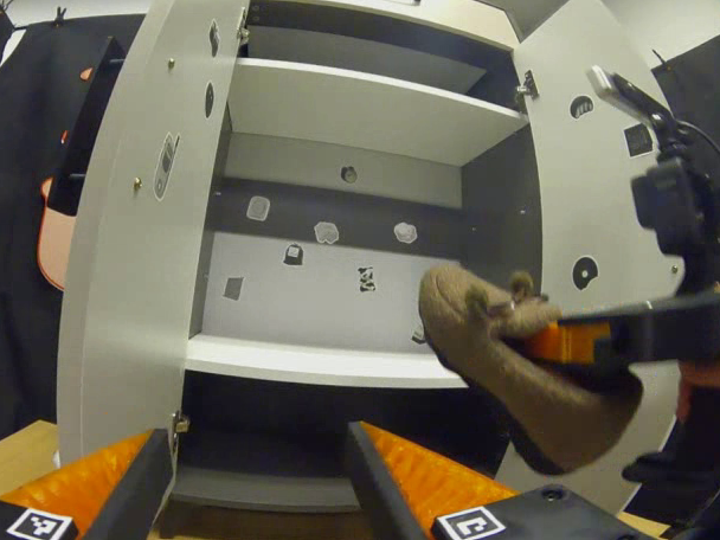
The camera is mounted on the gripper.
Operator: Find the distance between the dark bottom shelf near <259, 484> and the camera.
Robot: 0.477 metres
Operator: I'd like the distance from the camera to the spot at <265, 313>.
Robot: 0.732 metres
Operator: How far from the dark bottom shelf near <259, 484> is the spot at <265, 313>?
Robot: 0.379 metres
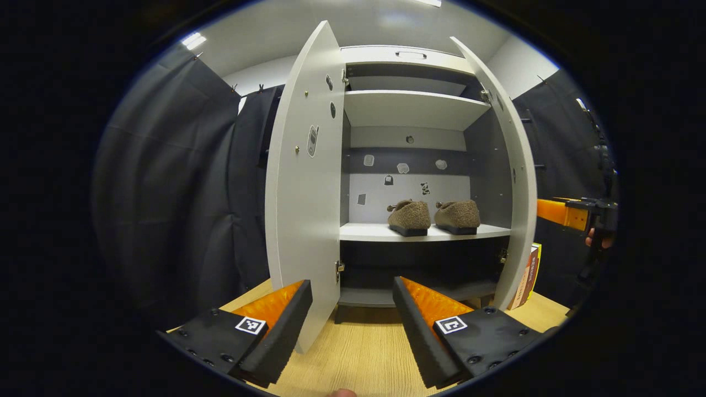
Operator: Find the distance between the spot at <459, 318> and the camera.
Robot: 0.066 metres
Operator: I'd like the distance from the camera to the white shoe cabinet near <411, 107>.
Robot: 0.522 metres
Operator: How far from the white shoe cabinet near <411, 107> is the spot at <486, 264>?
Robot: 0.709 metres
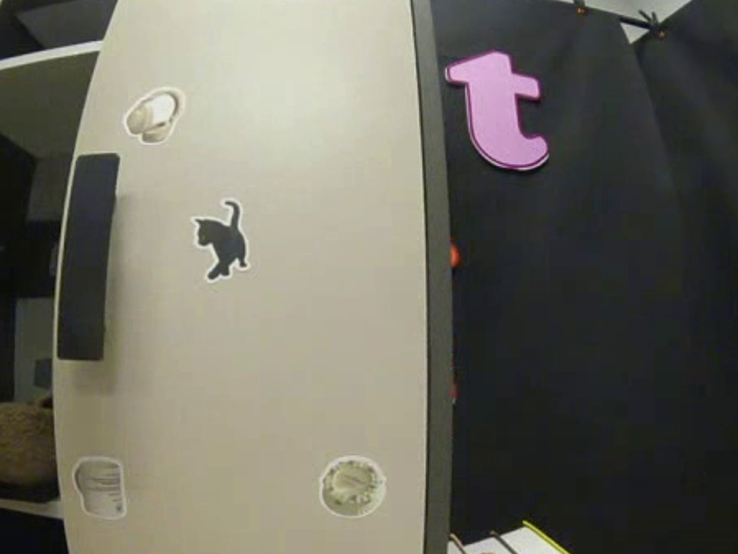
Operator: Find the distance between the brown shoe near <15, 449> and the camera.
Robot: 0.321 metres
Operator: I'd like the distance from the camera to the spot at <173, 535>.
Robot: 0.288 metres
Operator: How far from the brown shoe near <15, 449> is the spot at <239, 64>?
Robot: 0.378 metres
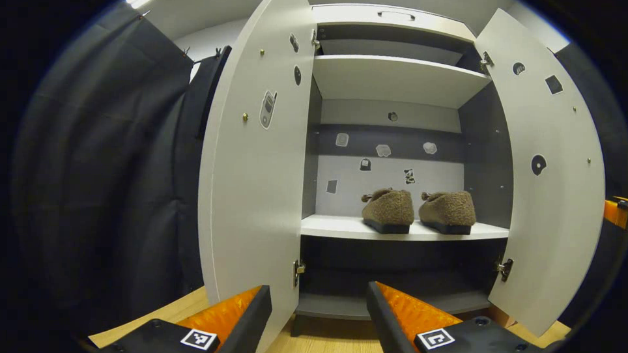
Operator: Find the distance between the spot at <223, 108> and the camera.
Robot: 0.158 metres
Operator: I'd like the distance from the camera to the spot at <262, 128>.
Robot: 0.238 metres
Operator: How far from the spot at <212, 297> is the spot at <380, 59>?
Robot: 0.629 metres
